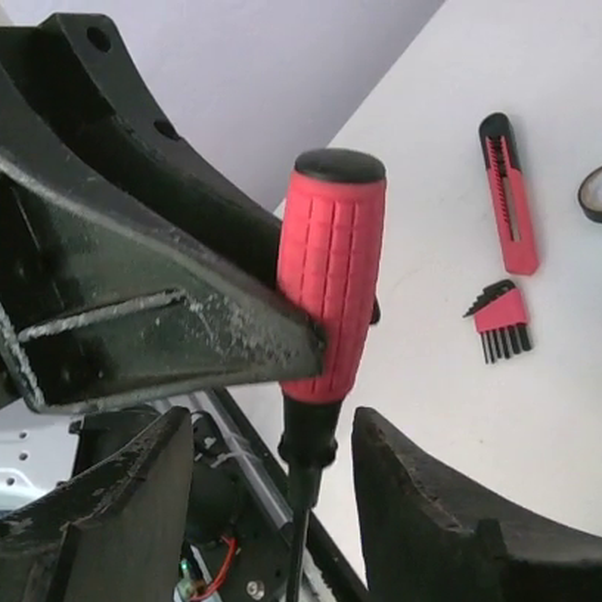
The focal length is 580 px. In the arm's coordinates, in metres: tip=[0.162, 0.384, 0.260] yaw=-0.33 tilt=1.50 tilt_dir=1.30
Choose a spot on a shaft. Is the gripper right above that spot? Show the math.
Shaft: at (303, 458)
Going straight down, the gripper lands at: (270, 419)
Gap right in the picture ~ 0.006 m
Gap up in the picture ~ -0.011 m
Picture right, in the arm's axes = (cos(yaw), sin(yaw)) = (cos(-0.33), sin(-0.33)) = (0.946, -0.324)
Picture up, in the arm's axes = (-sin(yaw), cos(yaw)) = (0.324, 0.946)
Move = gap right * picture right + gap up * picture up = 0.006 * (0.946, -0.324) + (-0.011) * (0.324, 0.946) = (0.002, -0.012) m
New position = tip + move = (0.162, 0.384) + (0.002, -0.012) = (0.164, 0.372) m
Length of the move = sqrt(0.002**2 + (-0.012)**2) = 0.012 m
Lined up (within 0.02 m)? 0.012 < 0.02, so yes
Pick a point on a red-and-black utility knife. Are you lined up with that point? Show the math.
Red-and-black utility knife: at (506, 192)
Going straight down, the gripper lands at: (270, 419)
Gap right in the picture ~ 0.032 m
Gap up in the picture ~ 0.280 m
Picture right, in the arm's axes = (cos(yaw), sin(yaw)) = (cos(-0.33), sin(-0.33)) = (0.946, -0.324)
Picture up, in the arm's axes = (-sin(yaw), cos(yaw)) = (0.324, 0.946)
Move = gap right * picture right + gap up * picture up = 0.032 * (0.946, -0.324) + 0.280 * (0.324, 0.946) = (0.121, 0.255) m
New position = tip + move = (0.162, 0.384) + (0.121, 0.255) = (0.283, 0.639) m
Length of the move = sqrt(0.121**2 + 0.255**2) = 0.282 m
Lined up (within 0.02 m)? 0.282 >= 0.02, so no
